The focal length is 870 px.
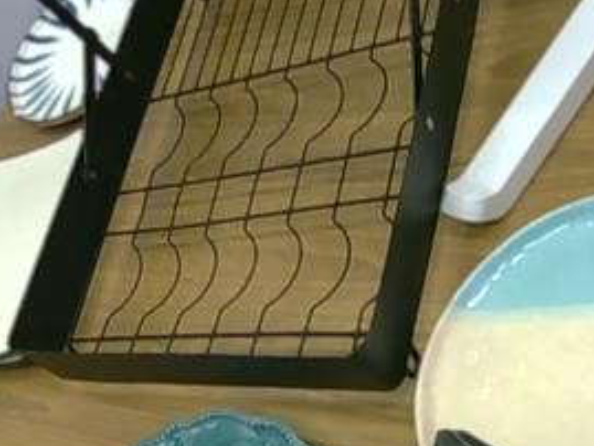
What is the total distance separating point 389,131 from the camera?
586 millimetres

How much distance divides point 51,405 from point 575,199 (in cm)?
40.1

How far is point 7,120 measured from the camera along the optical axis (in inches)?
35.54

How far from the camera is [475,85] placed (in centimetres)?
58.6

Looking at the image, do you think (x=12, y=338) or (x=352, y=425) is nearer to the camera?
(x=352, y=425)

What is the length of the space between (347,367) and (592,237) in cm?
14.4

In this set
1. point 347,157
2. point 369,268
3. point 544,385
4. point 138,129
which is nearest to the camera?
point 544,385

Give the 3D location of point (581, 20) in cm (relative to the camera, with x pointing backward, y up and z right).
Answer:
(-54.2, 11.6, 16.5)

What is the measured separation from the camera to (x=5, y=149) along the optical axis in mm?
878

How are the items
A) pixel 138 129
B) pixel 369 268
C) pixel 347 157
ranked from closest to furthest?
pixel 369 268, pixel 347 157, pixel 138 129

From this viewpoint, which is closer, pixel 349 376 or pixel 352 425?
pixel 349 376

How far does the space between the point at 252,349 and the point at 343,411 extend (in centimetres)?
7.3

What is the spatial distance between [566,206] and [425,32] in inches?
7.49

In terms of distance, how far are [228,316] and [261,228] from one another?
0.07 metres

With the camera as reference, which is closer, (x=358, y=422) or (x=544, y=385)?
(x=544, y=385)

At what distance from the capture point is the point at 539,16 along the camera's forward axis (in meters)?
0.59

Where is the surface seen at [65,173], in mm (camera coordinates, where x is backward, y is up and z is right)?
(-737, 42, -198)

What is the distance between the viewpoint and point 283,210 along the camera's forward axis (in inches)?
23.49

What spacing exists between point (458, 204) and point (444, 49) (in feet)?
0.34

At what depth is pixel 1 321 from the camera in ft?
2.23

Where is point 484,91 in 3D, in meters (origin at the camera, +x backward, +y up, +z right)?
(-0.580, 0.082, 0.118)

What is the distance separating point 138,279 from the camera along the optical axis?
0.64 m

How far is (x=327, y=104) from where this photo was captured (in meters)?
0.63
